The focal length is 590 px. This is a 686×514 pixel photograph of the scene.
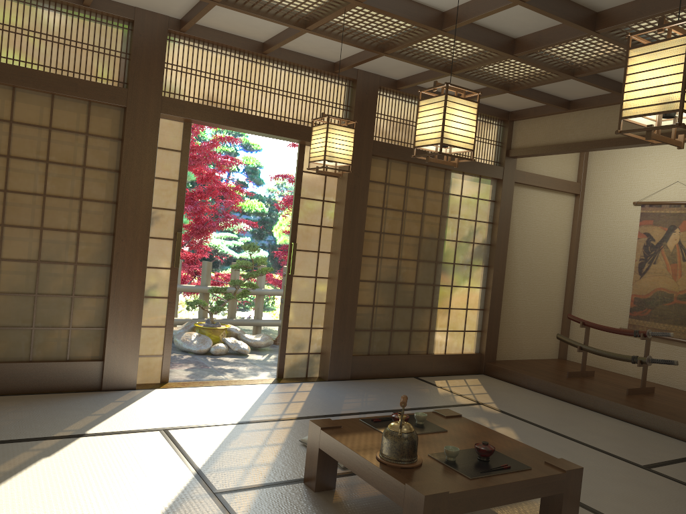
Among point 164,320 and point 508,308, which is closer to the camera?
point 164,320

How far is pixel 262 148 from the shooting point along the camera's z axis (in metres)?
11.9

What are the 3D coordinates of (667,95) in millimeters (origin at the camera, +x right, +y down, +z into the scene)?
(1059, -528, 1938)

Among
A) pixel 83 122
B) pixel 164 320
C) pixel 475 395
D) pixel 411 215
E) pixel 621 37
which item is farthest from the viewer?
pixel 411 215

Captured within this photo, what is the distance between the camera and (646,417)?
202 inches

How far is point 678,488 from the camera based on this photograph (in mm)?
3738

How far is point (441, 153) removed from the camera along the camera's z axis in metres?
2.88

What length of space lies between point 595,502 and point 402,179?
3.60m

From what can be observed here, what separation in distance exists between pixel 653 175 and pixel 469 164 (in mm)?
2153

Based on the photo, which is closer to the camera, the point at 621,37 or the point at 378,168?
the point at 621,37

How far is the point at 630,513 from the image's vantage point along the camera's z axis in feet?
10.7

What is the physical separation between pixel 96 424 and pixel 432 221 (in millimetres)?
3866

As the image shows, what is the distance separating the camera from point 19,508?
268 cm

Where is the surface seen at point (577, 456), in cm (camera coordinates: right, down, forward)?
(165, 140, 418)

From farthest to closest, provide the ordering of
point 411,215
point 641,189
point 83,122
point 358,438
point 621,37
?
point 641,189
point 411,215
point 83,122
point 621,37
point 358,438

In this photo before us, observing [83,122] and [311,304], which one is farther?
[311,304]

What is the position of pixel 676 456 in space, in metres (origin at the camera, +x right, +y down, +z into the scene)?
(2.46, 1.47, 4.38)

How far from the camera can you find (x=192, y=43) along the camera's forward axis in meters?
4.91

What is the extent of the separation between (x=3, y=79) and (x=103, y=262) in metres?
1.47

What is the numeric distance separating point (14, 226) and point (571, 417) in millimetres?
4772

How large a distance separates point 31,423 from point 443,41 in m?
3.95

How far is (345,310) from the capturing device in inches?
227

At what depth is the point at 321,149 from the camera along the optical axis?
3932 mm
